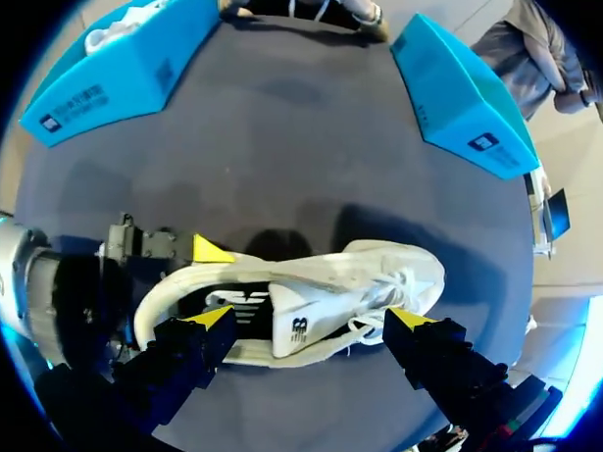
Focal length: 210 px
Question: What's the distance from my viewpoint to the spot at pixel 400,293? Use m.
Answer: It's 0.144 meters away.

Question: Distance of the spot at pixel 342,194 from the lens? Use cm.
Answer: Roughly 23.8 centimeters.

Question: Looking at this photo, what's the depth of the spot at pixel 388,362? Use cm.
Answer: Around 21.8 centimeters.

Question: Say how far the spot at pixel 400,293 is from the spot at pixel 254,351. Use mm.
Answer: roughly 120 millimeters

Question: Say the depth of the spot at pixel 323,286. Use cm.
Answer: I'd estimate 11.8 centimeters.

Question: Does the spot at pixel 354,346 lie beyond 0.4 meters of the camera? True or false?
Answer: false

